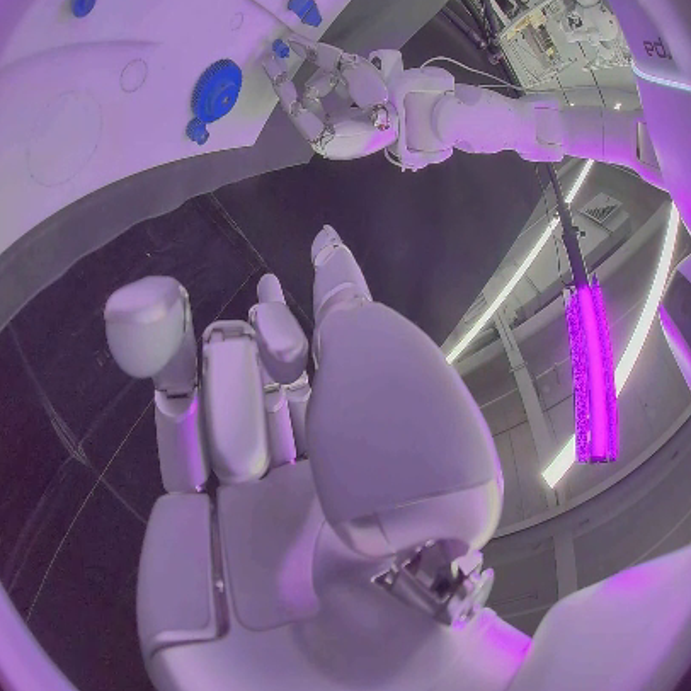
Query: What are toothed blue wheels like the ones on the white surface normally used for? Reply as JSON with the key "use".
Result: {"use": "transmitting rotation between parts of a machine"}
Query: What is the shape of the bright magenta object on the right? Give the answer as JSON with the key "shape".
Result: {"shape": "long and rectangular"}
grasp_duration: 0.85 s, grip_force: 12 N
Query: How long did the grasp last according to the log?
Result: The grasp lasted 0.85 s.
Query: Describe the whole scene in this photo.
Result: A pale robotic hand fills the foreground, with another robotic hand and arm reaching across the top near a white surface that holds blue gears. The floor below is dark, and bright strip lights are visible on the right. Much of the view has a purple tint, with a vivid magenta strip hanging on the right.
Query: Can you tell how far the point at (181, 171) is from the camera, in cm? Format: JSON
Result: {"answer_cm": 21.5}
